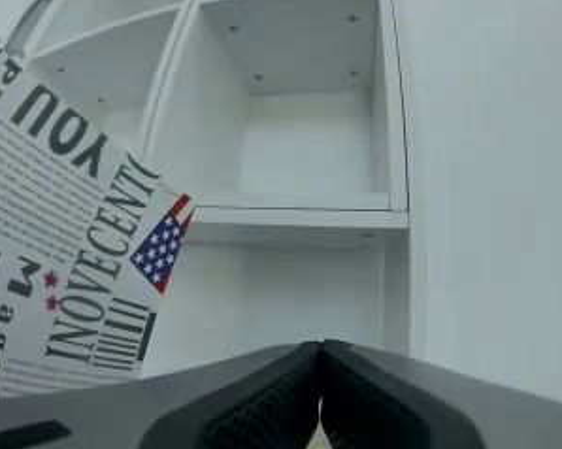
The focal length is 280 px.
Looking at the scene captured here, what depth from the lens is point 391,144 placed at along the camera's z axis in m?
0.243

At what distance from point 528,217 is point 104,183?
23.51 inches

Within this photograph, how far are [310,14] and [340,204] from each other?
0.984 feet

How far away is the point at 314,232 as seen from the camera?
29.9 centimetres

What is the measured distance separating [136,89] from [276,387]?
2.232 feet

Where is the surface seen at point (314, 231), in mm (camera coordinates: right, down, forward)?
(32, 7, 282)

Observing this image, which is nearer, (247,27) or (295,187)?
(247,27)

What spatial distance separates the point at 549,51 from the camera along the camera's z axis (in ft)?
1.383

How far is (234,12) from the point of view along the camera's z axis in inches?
13.98

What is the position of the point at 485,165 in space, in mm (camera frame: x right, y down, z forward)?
(370, -104, 431)

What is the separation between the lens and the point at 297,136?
530mm

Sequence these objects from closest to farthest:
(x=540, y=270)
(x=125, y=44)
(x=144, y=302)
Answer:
1. (x=144, y=302)
2. (x=540, y=270)
3. (x=125, y=44)

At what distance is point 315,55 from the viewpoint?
1.416ft

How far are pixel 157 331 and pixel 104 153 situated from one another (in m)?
0.475

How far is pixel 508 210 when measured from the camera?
40.9 centimetres

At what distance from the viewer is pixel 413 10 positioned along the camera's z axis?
0.518 meters

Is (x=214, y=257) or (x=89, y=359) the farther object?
(x=214, y=257)

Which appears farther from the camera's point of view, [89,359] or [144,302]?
[144,302]

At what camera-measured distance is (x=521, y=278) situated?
387 millimetres

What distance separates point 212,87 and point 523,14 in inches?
30.66

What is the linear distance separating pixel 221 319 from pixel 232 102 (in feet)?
1.289

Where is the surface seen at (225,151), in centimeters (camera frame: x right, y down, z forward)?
(-9.7, -12.3, 48.1)

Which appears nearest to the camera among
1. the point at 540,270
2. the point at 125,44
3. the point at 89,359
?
the point at 89,359
